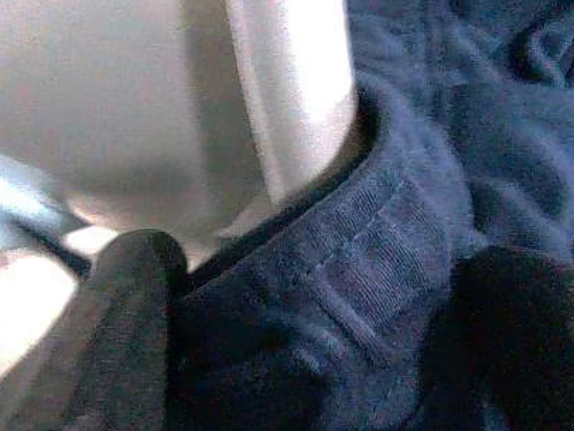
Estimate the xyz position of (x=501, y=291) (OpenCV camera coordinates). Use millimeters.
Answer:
(33, 12, 88)

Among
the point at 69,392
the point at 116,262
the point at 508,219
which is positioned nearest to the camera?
the point at 69,392

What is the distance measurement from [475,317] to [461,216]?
1.8cm

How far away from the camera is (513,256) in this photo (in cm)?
9.2

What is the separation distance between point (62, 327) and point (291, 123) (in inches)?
1.55

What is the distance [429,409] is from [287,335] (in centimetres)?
3.0

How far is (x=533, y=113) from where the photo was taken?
0.13m

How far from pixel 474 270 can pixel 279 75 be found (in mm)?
47

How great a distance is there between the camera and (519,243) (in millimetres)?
115

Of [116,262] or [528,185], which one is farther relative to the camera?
[528,185]

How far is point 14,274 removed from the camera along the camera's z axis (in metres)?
0.64

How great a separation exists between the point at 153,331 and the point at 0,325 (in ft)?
2.12

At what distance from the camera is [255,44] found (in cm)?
7.2

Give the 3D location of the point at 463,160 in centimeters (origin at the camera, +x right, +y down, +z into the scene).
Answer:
(3.8, -1.2, 12.4)

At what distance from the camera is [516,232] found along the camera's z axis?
114 mm

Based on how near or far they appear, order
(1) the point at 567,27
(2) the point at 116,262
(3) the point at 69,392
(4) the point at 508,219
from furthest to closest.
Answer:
(1) the point at 567,27, (4) the point at 508,219, (2) the point at 116,262, (3) the point at 69,392

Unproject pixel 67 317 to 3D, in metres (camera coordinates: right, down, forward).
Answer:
(-0.027, 0.013, 0.070)

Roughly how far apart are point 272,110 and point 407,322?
3.9 centimetres

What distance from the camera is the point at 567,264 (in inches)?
3.31

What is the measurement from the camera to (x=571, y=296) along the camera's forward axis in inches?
3.00

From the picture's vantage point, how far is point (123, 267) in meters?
0.08

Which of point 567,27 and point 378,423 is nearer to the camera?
point 378,423

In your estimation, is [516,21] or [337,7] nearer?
[337,7]
